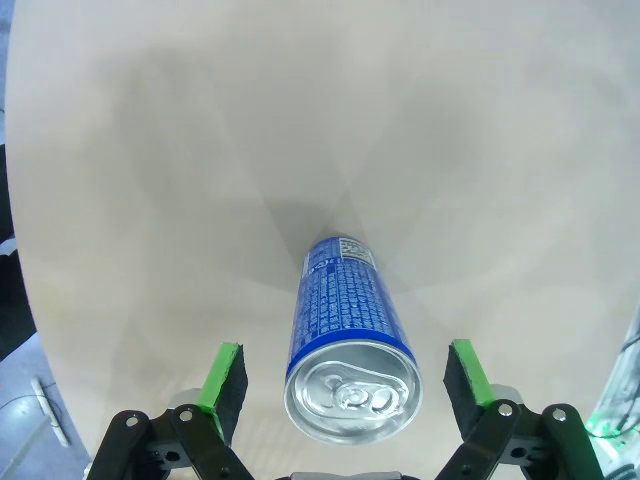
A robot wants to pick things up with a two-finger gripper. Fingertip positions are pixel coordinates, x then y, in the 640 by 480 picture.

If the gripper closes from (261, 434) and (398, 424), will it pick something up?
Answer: No

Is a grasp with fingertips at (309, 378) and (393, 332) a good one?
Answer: No

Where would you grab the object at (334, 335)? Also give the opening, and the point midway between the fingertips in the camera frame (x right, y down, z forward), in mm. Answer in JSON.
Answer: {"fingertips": [[265, 363], [432, 342]], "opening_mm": 74, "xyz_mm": [13, 46, 152]}

